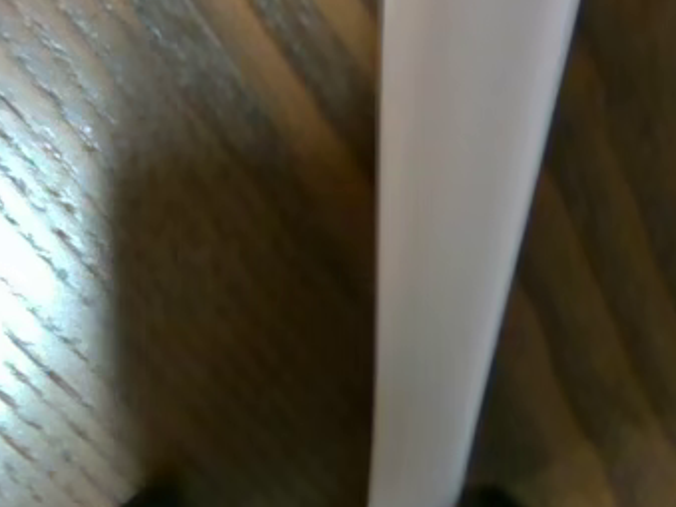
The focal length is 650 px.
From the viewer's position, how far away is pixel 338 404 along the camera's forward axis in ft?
0.304

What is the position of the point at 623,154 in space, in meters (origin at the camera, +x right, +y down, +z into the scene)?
(0.038, -0.013, 0.088)

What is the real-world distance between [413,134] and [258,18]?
0.073 feet

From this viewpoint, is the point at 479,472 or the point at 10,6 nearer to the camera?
the point at 10,6

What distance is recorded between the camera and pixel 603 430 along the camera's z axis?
104 mm

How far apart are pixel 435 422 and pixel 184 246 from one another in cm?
4.3

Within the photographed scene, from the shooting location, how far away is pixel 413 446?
0.307 ft

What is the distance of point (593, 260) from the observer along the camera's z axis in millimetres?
92

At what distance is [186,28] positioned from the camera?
0.073m

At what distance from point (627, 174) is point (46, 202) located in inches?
2.94

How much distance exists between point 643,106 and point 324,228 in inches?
1.73

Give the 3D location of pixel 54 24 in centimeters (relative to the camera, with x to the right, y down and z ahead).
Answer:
(-3.1, -2.5, 7.0)

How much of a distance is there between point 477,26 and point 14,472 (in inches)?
3.31

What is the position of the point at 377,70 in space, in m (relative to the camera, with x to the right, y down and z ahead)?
(0.005, -0.021, 0.078)

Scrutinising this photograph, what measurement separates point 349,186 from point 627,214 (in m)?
0.039

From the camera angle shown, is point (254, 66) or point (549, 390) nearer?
point (254, 66)

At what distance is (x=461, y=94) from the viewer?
0.256ft

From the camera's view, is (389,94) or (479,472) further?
(479,472)

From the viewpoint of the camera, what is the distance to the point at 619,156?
0.088 metres

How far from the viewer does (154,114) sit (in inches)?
2.96

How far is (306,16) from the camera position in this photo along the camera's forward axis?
75 mm
